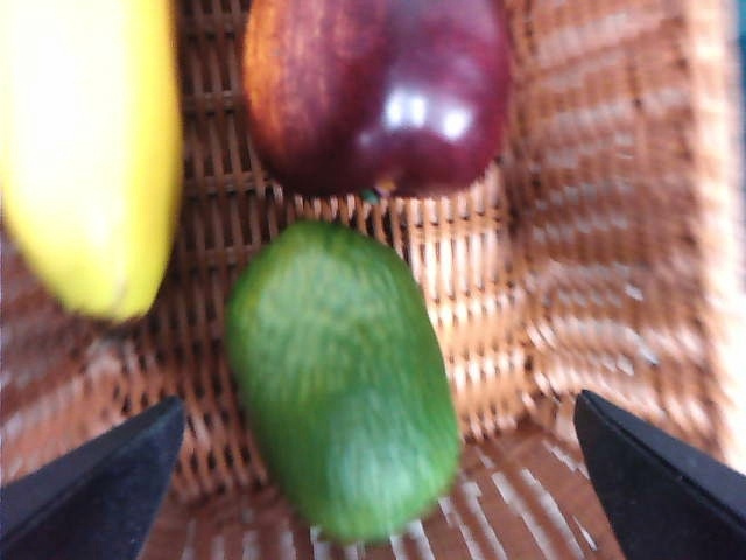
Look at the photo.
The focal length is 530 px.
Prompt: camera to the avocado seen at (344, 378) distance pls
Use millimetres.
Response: 118 mm

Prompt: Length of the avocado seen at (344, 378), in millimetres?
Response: 77 mm

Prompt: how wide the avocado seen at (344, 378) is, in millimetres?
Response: 50 mm

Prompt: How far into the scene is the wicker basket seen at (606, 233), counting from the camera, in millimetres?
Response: 149 mm

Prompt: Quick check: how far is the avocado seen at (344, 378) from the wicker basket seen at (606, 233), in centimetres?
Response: 8.5 cm

